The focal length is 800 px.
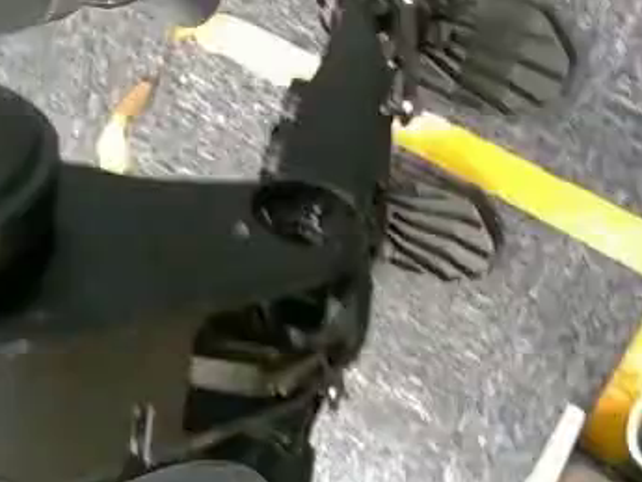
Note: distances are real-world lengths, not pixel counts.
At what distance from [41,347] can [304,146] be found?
195mm

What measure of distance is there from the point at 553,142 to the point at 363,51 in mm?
227

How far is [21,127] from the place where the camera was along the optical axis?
0.284 m

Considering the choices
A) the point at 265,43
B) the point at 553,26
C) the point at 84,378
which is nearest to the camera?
the point at 84,378

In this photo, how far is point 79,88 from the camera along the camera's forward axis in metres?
1.028

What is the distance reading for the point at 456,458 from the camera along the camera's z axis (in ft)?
3.048

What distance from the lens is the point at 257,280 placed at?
32.8 centimetres

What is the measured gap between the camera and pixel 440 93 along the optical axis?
0.727 metres

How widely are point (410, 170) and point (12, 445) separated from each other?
0.546 m

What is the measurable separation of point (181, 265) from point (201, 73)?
62.3 cm

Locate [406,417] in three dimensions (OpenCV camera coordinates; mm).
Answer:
(99, 203, 944)

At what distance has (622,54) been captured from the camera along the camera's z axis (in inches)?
25.08

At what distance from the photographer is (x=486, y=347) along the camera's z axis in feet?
2.740

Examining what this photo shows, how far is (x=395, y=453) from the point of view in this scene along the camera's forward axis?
98.1 cm

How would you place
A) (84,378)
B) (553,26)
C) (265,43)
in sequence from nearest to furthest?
(84,378)
(553,26)
(265,43)

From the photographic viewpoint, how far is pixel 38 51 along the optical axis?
3.437 feet

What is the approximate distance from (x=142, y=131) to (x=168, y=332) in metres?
0.730

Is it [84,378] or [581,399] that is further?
[581,399]

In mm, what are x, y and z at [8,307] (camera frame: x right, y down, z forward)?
(-107, 23, 274)

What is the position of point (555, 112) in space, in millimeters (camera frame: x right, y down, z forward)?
(204, -112, 688)

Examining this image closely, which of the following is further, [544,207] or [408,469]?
[408,469]

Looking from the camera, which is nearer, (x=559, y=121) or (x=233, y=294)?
(x=233, y=294)

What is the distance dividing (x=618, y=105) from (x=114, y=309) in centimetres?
50.6
